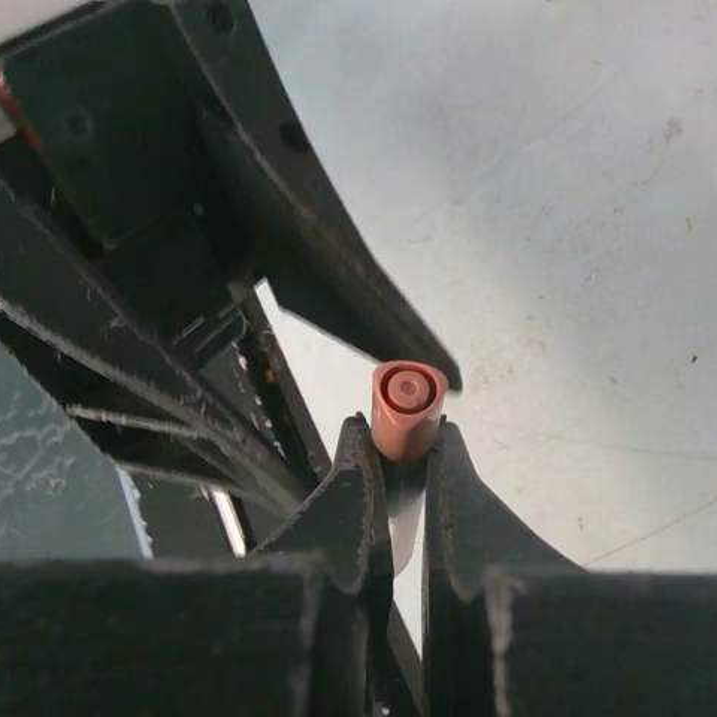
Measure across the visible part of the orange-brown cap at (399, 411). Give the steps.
Real size ~ 1.2 cm
Edges: (372, 411), (441, 411)
Apparent size = 441 - 372 = 69 px
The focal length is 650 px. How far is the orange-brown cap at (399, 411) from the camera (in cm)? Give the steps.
Depth = focal length * real size / apparent size = 650 * 1.2 / 69 = 11.3 cm
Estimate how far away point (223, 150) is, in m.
0.171
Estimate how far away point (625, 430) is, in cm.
32.9
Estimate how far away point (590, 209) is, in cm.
35.8
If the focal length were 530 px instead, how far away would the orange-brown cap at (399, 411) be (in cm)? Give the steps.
Depth = focal length * real size / apparent size = 530 * 1.2 / 69 = 9.2 cm
